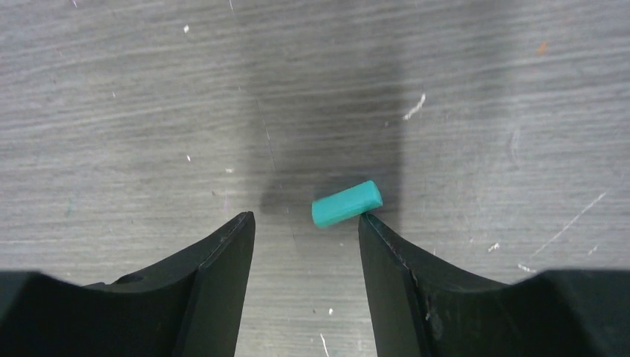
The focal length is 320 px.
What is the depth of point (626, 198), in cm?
12.7
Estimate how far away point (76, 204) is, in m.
0.178
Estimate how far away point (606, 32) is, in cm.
11.0
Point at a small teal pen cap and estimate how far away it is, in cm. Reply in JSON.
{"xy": [337, 207], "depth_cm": 14.3}
